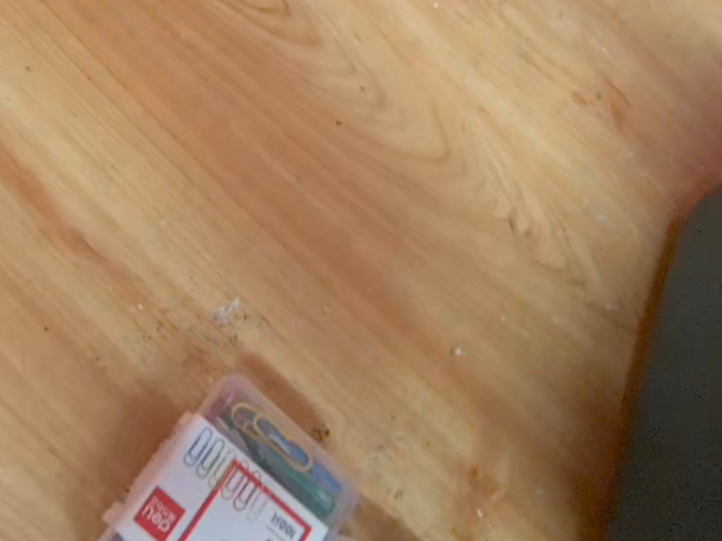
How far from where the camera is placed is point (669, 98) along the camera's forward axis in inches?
12.82

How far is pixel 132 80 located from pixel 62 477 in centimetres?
13.0

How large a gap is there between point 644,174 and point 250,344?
0.641 ft

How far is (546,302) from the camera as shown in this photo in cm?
26.3

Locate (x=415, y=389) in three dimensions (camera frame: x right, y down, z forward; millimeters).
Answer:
(17, 39, 229)

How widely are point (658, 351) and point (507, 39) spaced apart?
0.138 m

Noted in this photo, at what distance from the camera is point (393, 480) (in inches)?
8.52

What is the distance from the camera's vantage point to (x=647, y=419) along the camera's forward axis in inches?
9.50

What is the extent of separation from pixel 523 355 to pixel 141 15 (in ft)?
0.614

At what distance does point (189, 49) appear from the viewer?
0.230 m

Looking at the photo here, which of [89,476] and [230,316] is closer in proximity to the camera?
[89,476]

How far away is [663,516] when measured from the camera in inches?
8.26

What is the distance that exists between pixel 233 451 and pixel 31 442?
0.201ft

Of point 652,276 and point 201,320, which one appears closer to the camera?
point 201,320

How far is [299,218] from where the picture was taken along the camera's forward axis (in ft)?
0.753

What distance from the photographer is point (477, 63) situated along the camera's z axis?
28.6cm

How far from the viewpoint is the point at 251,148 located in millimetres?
229

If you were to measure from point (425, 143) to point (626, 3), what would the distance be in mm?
145

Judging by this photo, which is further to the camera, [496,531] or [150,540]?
[496,531]

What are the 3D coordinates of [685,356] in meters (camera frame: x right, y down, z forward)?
(0.105, 0.027, 0.239)

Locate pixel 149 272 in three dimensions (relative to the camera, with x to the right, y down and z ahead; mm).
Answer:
(-71, 1, 200)

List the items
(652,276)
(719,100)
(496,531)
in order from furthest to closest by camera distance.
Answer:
(719,100) > (652,276) > (496,531)

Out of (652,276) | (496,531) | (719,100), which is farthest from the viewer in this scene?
(719,100)
